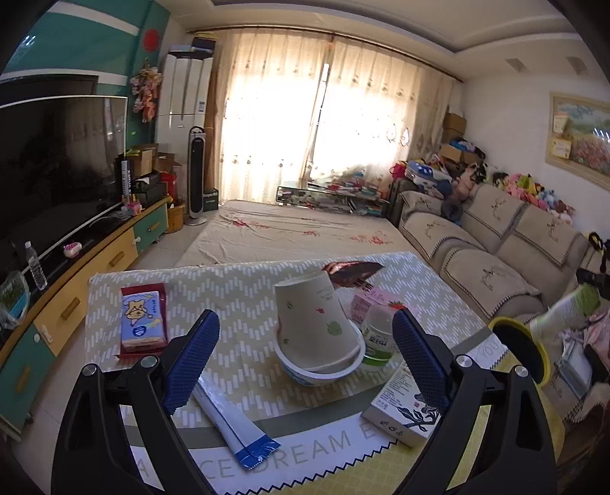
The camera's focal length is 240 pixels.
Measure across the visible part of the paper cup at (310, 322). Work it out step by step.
True size ≈ 6.4 cm
Edges: (278, 336), (342, 309)
Apparent size = √((342 − 278)² + (336 − 309)²) = 69 px
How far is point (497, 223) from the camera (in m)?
1.48
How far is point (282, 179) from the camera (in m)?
2.65
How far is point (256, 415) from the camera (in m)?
0.18
